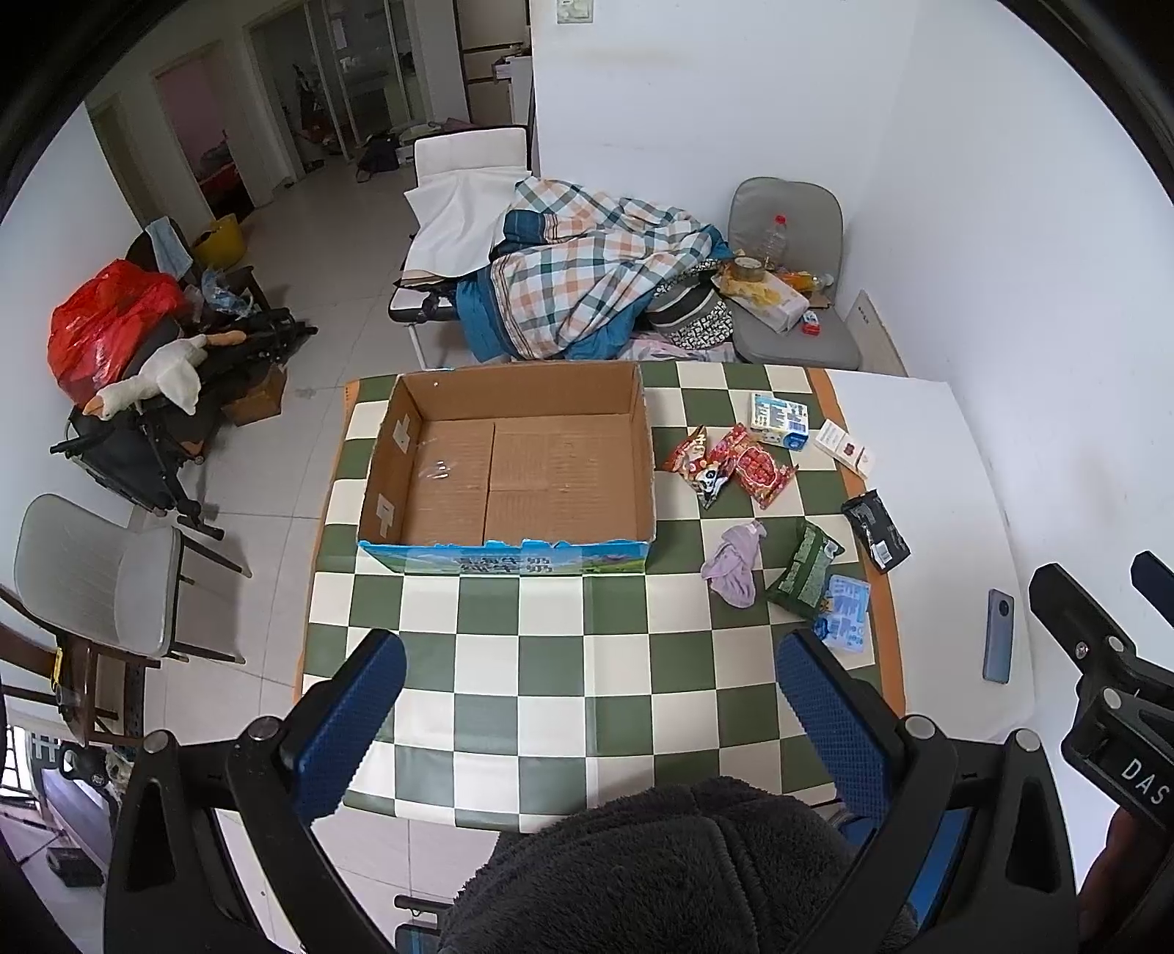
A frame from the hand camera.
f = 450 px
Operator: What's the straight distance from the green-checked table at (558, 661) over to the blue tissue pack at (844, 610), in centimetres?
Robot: 35.8 centimetres
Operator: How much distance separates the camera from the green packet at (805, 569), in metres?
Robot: 0.508 metres
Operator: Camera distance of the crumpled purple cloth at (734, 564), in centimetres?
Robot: 51.2 centimetres
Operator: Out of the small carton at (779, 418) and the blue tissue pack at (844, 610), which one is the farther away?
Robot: the small carton
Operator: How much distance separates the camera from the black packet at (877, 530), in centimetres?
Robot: 55.1 centimetres
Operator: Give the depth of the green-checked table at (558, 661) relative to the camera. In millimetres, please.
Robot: 501 millimetres
